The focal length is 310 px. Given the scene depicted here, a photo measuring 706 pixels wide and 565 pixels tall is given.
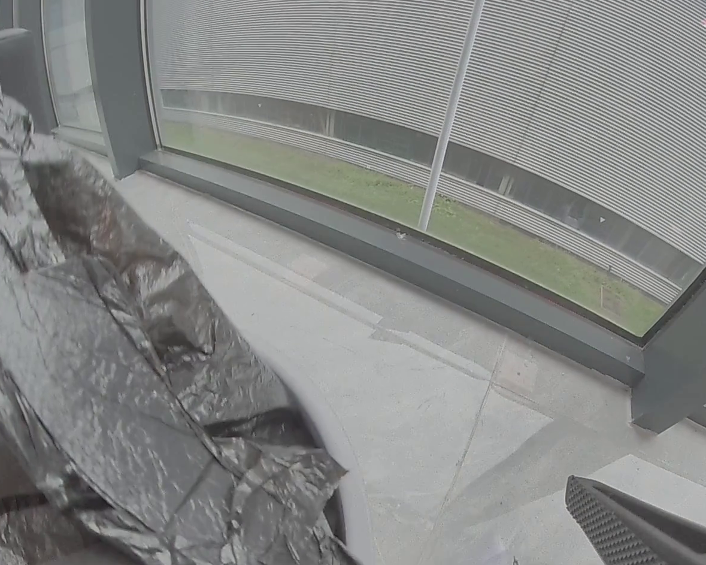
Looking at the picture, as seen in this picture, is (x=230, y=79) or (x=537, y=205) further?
(x=230, y=79)

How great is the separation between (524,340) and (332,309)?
33.4cm

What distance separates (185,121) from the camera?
813 millimetres

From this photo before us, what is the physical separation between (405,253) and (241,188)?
1.401 ft

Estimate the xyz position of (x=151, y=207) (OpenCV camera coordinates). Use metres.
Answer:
(-0.523, -0.203, 0.754)

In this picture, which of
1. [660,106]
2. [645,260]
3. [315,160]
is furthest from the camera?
[315,160]

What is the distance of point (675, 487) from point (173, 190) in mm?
1273

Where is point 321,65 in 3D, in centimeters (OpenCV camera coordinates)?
(-7.1, -39.5, 52.2)

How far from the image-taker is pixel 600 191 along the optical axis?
1.202 feet

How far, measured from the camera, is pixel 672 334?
1.095 ft

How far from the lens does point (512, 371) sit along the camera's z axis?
1.402 feet

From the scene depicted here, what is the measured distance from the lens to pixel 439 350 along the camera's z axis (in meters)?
0.456

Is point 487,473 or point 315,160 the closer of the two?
point 487,473

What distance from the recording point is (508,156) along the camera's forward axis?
429mm

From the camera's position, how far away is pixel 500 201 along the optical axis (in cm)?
47.5

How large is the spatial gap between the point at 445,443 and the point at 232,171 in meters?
0.784

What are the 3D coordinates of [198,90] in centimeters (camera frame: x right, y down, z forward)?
(-41.0, -49.6, 72.4)

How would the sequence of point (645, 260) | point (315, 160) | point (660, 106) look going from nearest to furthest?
1. point (660, 106)
2. point (645, 260)
3. point (315, 160)

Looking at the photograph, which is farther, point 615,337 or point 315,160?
point 315,160

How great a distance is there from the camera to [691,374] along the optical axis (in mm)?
252

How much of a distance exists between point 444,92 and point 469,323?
1.242 ft

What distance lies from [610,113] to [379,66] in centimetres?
35.8

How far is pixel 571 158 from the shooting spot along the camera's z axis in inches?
14.63
